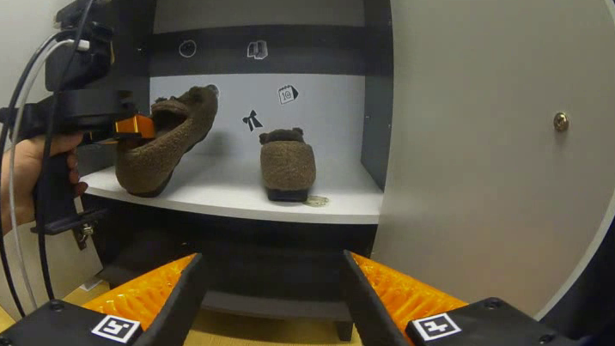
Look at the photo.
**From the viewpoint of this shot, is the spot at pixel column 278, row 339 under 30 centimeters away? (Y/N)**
N

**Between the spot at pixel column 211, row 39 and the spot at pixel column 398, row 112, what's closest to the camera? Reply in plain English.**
It looks like the spot at pixel column 398, row 112 is nearer.

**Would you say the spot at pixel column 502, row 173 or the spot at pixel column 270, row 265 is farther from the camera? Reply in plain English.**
My answer is the spot at pixel column 270, row 265.

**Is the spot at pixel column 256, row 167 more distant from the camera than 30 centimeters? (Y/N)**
Y

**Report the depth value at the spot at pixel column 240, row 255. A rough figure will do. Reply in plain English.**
It's roughly 53 centimeters from the lens.

